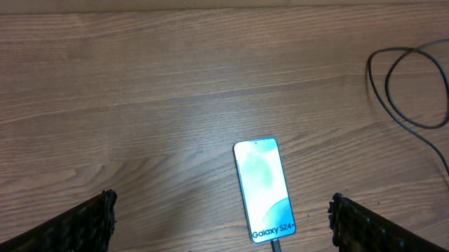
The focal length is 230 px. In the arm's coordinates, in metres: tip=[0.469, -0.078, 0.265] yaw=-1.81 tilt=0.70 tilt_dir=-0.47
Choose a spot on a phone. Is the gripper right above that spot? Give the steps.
Phone: at (264, 189)
Spot straight below the gripper: (190, 185)
Offset right in the picture ≈ 0.116 m
Offset up in the picture ≈ -0.006 m
Picture right, in the arm's axes = (cos(yaw), sin(yaw)) = (cos(-1.81), sin(-1.81)) = (-0.237, -0.972)
Picture up, in the arm's axes = (-sin(yaw), cos(yaw)) = (0.972, -0.237)
Move = offset right × picture right + offset up × picture up = 0.116 × (-0.237, -0.972) + (-0.006) × (0.972, -0.237) = (-0.033, -0.111) m
New position = tip + move = (0.469, -0.078) + (-0.033, -0.111) = (0.436, -0.189) m
Distance to move = √((-0.033)² + (-0.111)²) = 0.116 m
Lined up (within 0.02 m)? 0.116 ≥ 0.02, so no
